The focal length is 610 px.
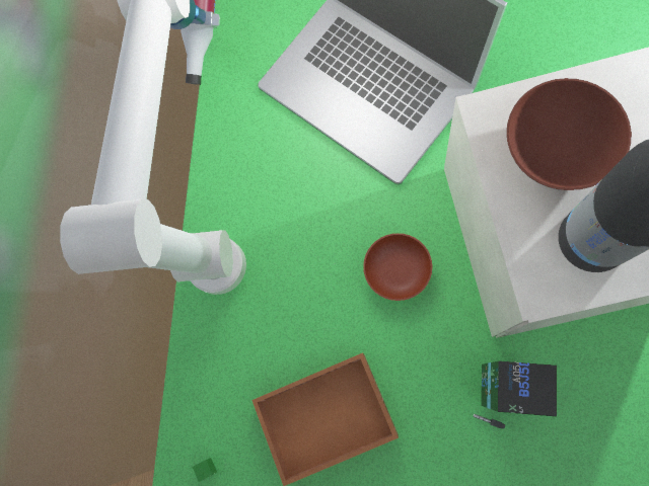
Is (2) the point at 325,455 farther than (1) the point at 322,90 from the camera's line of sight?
No

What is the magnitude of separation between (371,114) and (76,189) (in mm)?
560

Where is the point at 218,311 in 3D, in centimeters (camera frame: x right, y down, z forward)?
(-19.6, 12.7, 112.9)

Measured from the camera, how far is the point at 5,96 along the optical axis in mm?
903

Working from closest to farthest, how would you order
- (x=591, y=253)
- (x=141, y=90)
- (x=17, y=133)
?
(x=591, y=253) → (x=141, y=90) → (x=17, y=133)

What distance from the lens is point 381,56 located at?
118.3 cm

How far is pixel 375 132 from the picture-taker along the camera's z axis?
1.152 metres

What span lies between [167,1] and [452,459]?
86.1cm

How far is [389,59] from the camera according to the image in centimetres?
118.0

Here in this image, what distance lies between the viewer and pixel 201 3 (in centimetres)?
114.3

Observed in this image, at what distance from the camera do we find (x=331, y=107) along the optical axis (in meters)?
1.175

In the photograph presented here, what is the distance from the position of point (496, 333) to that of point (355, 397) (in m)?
0.264

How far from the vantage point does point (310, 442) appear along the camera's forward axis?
105.4cm

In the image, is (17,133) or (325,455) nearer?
(17,133)

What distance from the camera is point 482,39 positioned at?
103.2 centimetres

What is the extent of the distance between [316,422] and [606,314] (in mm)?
529

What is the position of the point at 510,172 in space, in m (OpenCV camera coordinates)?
(0.247, -0.094, 0.811)

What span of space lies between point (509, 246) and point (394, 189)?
376mm

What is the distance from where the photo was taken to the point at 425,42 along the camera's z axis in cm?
113.3

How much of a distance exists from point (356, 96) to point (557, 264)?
0.554 meters

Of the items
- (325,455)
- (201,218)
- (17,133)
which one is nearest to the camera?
(17,133)

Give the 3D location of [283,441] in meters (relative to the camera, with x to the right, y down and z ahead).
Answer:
(-0.071, 0.346, 1.060)

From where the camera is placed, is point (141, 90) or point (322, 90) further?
point (322, 90)
